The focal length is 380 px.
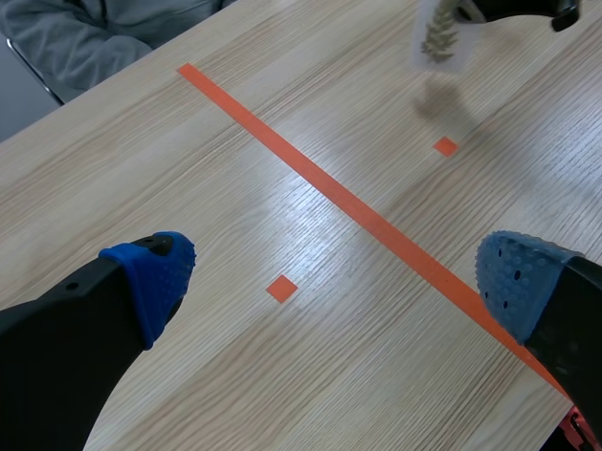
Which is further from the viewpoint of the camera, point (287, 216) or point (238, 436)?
point (287, 216)

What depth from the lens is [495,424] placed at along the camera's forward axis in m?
0.250

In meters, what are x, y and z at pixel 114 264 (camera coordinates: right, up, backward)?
(-0.041, -0.009, -0.083)

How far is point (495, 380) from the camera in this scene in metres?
0.264

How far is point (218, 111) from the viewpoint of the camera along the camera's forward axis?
446 mm

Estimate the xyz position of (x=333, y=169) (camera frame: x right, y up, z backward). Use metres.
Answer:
(0.033, 0.056, -0.380)

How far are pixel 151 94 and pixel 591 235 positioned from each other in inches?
19.50

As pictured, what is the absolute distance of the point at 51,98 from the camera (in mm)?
779

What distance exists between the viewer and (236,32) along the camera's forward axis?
52.1cm

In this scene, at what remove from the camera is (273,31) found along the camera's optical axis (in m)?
0.511

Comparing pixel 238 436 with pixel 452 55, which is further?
pixel 452 55

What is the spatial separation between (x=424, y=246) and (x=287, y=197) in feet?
0.448

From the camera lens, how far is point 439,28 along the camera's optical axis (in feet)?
1.096

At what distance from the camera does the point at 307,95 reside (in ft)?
1.443

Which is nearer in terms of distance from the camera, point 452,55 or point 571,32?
point 452,55

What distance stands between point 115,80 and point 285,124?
0.842 feet

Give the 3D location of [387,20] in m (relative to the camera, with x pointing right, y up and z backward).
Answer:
(0.112, 0.268, -0.491)

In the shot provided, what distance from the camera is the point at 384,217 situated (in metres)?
0.344

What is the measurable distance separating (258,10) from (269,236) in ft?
1.215

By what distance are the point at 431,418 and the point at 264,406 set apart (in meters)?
0.120

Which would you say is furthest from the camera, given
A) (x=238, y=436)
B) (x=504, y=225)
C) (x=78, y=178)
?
(x=78, y=178)

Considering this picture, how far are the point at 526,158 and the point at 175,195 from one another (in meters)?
0.349

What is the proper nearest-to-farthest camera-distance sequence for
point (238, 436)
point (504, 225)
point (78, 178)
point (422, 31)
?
1. point (238, 436)
2. point (504, 225)
3. point (422, 31)
4. point (78, 178)
